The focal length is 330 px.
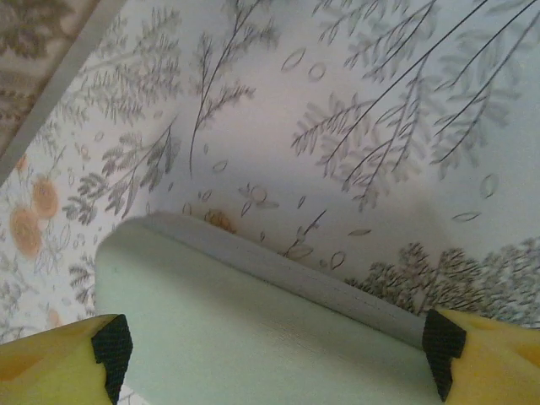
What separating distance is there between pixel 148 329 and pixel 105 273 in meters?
0.028

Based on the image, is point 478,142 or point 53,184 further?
point 53,184

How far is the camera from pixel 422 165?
0.379ft

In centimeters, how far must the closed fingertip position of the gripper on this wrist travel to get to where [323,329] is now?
1.6

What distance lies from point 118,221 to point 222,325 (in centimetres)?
11.5

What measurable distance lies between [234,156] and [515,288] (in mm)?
117

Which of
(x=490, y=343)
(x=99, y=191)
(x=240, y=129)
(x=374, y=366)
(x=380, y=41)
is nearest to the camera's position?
(x=490, y=343)

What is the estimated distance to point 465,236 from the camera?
11.3 cm

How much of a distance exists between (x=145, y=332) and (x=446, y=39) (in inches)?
5.83

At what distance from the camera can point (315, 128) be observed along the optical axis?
0.429 feet

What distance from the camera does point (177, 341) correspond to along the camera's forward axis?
0.117 meters

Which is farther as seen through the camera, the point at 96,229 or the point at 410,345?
the point at 96,229

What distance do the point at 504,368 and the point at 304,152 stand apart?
0.308 feet

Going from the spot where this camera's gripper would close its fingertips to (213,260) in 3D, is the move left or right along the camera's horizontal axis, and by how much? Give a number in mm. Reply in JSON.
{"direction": "left", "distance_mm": 22}

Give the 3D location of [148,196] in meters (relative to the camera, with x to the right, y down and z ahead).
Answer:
(-0.067, -0.003, 0.177)

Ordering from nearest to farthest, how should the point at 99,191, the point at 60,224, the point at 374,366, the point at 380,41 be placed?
the point at 374,366 → the point at 380,41 → the point at 99,191 → the point at 60,224

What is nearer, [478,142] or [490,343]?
[490,343]

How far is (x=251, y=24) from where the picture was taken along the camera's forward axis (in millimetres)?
136

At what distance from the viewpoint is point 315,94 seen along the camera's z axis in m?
0.129

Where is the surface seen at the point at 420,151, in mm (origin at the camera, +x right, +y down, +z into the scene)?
(52, -18, 115)

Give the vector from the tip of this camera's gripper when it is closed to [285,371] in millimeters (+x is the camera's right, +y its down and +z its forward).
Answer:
(3, 16, 6)

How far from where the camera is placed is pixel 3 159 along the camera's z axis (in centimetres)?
24.3

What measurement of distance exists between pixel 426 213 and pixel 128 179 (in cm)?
15.0

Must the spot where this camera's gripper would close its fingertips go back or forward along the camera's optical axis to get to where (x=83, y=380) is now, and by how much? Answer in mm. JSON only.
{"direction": "back", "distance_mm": 20}

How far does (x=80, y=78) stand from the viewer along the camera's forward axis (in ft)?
0.616

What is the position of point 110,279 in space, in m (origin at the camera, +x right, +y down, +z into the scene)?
(-0.063, 0.030, 0.128)

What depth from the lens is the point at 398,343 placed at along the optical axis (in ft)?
0.319
